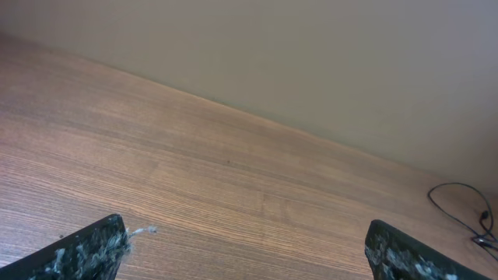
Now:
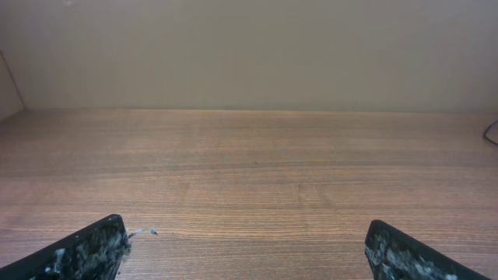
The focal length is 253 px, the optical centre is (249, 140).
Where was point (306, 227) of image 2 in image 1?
[262, 236]
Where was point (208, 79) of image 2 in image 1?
[202, 65]
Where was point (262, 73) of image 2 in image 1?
[257, 77]
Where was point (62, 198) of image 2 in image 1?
[13, 140]
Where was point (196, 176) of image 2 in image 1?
[167, 157]
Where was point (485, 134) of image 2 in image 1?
[429, 194]
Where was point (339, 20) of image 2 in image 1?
[341, 53]
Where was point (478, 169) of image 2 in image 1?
[418, 222]
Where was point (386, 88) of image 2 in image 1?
[362, 127]
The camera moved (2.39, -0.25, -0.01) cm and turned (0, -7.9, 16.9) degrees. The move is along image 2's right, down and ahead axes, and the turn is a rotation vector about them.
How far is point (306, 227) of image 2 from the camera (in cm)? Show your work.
In image 1: (262, 236)
Lens distortion: small
With the camera's turn undone = (262, 236) rotated by (0, 7.9, -16.9) degrees = (325, 225)
Disparity in x = 325 − 306 = 19 px
Pixels from centre = 325 − 249 = 76 px
Depth = (focal length × move right − pixels from centre × move ahead) ÷ disparity = (253 × 2.39 − 76 × (-0.01)) ÷ 19 = (604.67 − (-0.76)) ÷ 19 = 605.43 ÷ 19 = 31.9 cm
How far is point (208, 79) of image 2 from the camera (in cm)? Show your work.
In image 1: (202, 65)
Lens distortion: small
With the camera's turn undone = (202, 65) rotated by (0, 7.9, -16.9) degrees = (218, 78)
Disparity in x = 218 − 208 = 10 px
Pixels from centre = 218 − 249 = -31 px
Depth = (focal length × move right − pixels from centre × move ahead) ÷ disparity = (253 × 2.39 − (-31) × (-0.01)) ÷ 10 = (604.67 − 0.31) ÷ 10 = 604.36 ÷ 10 = 60.4 cm
